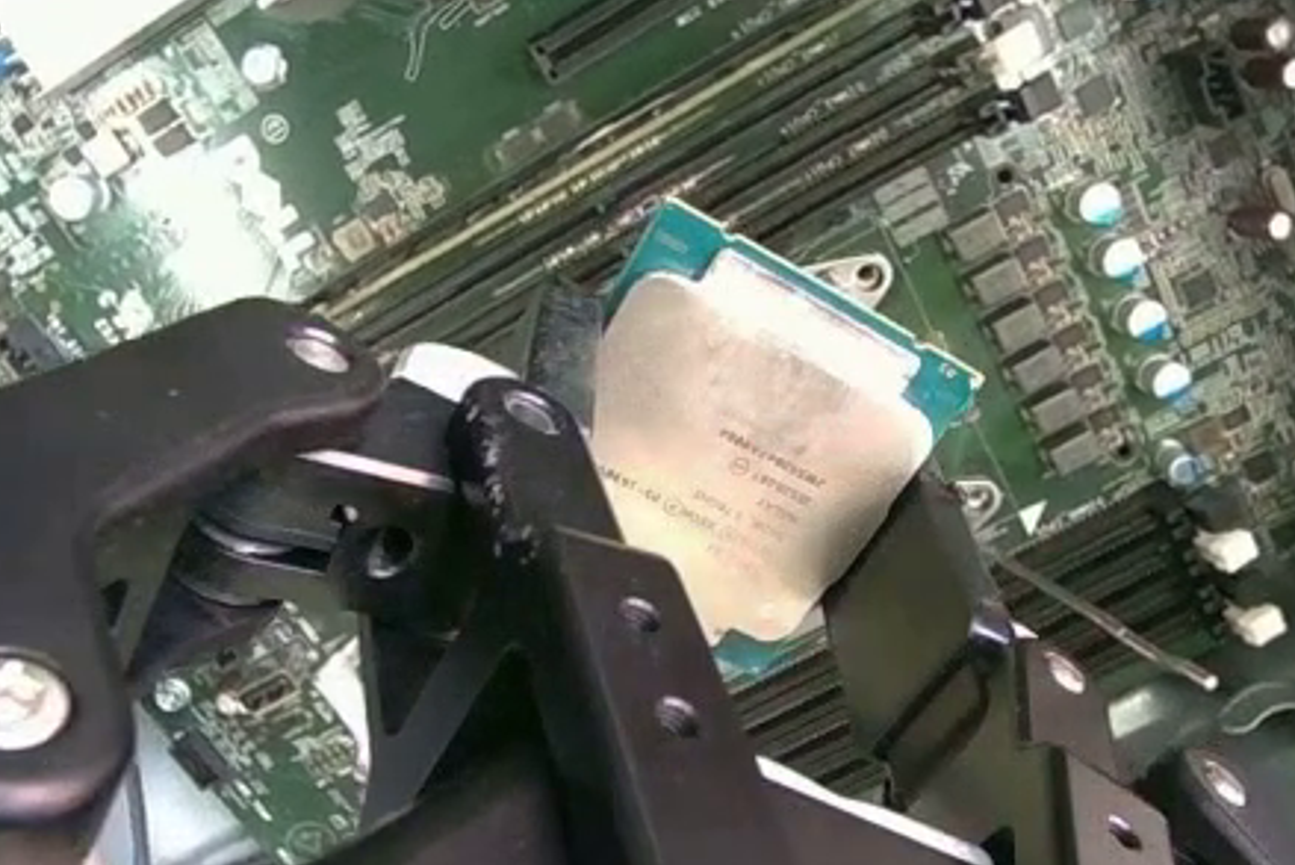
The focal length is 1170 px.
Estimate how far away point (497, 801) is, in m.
0.074
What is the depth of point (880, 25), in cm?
22.0
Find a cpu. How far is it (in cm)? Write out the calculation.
Location: (759, 470)
Endpoints: (599, 354), (878, 525)
Span in pixels = √((878 - 599)² + (525 - 354)²) = 327 px
Actual span ≈ 4.1 cm
Depth = focal length × actual span / span in pixels = 1170 × 4.1 / 327 = 14.7 cm
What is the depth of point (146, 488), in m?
0.080
